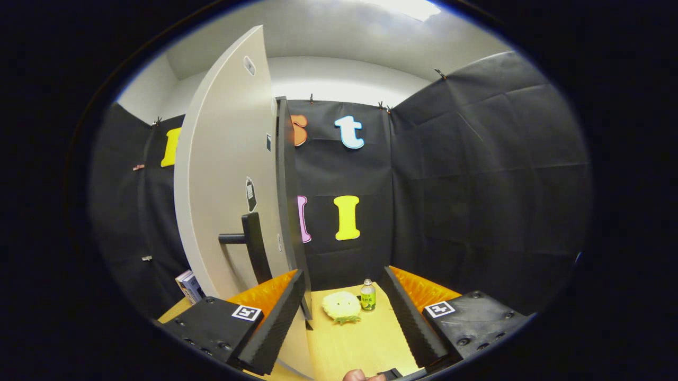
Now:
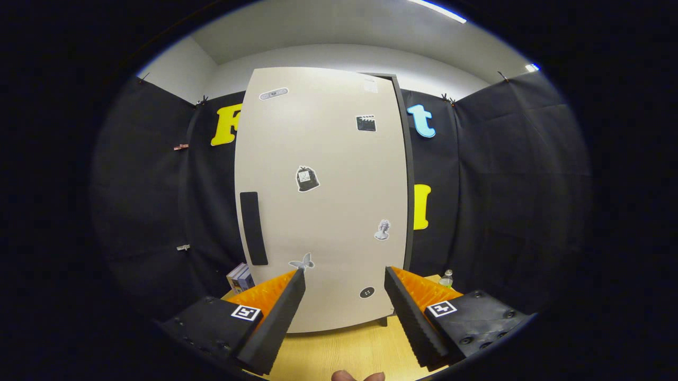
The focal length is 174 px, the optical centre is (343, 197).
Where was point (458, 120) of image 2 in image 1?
[393, 127]
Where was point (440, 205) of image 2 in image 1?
[373, 214]
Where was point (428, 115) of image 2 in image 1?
[357, 126]
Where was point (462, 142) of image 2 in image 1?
[395, 149]
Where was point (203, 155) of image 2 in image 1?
[156, 175]
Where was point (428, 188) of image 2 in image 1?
[356, 199]
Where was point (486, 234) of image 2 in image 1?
[423, 241]
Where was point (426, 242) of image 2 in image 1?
[360, 251]
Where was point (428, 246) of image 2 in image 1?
[364, 256]
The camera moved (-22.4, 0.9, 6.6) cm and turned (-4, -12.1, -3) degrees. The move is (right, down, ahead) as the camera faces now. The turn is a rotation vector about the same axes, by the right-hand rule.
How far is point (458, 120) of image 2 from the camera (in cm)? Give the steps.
Match in image 1: (393, 127)
Lens distortion: too large to triangulate
Depth ≈ 98.0 cm
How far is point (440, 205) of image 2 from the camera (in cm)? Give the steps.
Match in image 1: (373, 214)
Lens distortion: too large to triangulate
Depth ≈ 102.8 cm
